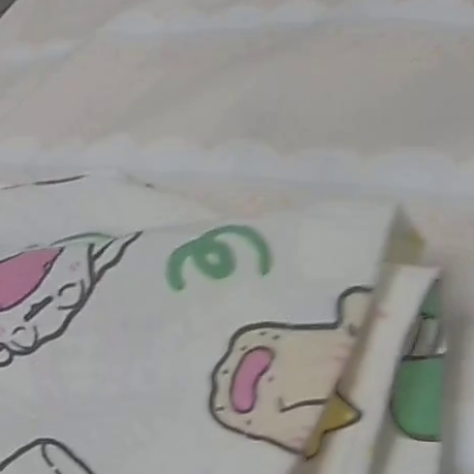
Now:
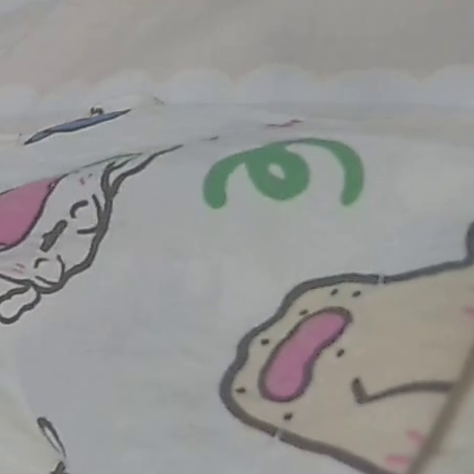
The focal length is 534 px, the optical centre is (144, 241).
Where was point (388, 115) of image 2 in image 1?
[334, 193]
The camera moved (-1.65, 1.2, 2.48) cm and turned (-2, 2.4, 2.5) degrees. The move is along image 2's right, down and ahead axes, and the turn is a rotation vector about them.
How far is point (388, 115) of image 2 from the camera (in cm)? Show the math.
Same point in image 1: (334, 193)
Lens distortion: too large to triangulate
Depth ≈ 14.1 cm
